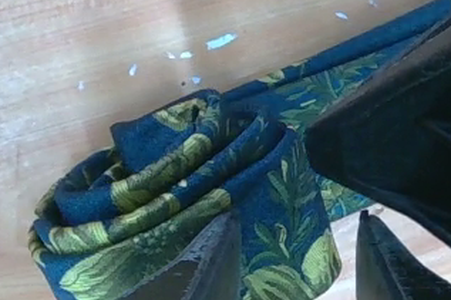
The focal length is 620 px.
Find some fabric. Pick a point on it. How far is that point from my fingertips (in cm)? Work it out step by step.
Where the fingertips would meet: at (298, 227), depth ~ 14.9 cm
Fabric: at (207, 157), depth ~ 14.6 cm
Forward = object depth - fingertip depth = 14.6 - 14.9 = -0.3 cm
Right of the fingertips ~ -2.2 cm
Down from the fingertips ~ -1.7 cm
Straight-line distance = sqrt(forward**2 + right**2 + down**2) = sqrt((-0.3)**2 + (-2.2)**2 + (-1.7)**2) = 2.8 cm
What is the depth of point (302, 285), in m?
0.157
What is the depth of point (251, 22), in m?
0.182
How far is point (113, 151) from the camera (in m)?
0.165
